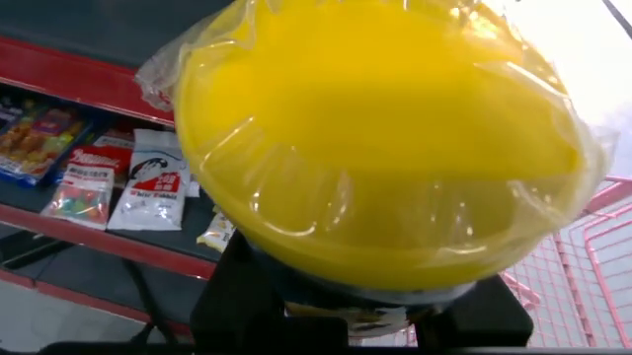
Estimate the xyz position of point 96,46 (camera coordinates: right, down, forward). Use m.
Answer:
(-0.185, -0.113, 0.276)

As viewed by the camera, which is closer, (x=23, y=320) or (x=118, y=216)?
(x=118, y=216)

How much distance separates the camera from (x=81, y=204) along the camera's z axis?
628 millimetres

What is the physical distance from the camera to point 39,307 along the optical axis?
3.130ft

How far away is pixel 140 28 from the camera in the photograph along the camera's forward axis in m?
0.304

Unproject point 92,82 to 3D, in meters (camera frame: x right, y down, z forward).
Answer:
(-0.187, -0.082, 0.274)

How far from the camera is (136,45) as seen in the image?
284 mm

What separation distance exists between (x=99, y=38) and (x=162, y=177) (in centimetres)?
40.0

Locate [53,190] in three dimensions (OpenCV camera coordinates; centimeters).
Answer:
(-51.9, 2.5, 64.9)

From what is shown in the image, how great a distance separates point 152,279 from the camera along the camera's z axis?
0.961 metres

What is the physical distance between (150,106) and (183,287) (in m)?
0.821

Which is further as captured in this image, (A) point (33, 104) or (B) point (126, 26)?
(A) point (33, 104)

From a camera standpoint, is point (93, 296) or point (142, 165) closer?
point (142, 165)

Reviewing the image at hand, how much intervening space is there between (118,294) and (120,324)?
4.01 inches

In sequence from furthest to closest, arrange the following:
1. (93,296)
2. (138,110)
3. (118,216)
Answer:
(93,296)
(118,216)
(138,110)

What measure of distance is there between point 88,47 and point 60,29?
0.044 meters

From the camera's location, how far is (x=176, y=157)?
0.675 m

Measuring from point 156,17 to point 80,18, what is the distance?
0.067 m

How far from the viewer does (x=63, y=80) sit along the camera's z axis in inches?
10.92

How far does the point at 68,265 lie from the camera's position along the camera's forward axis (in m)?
0.954

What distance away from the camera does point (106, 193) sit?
2.083 ft

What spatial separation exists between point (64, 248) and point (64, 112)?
18.75 inches

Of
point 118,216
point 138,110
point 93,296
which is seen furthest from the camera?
point 93,296
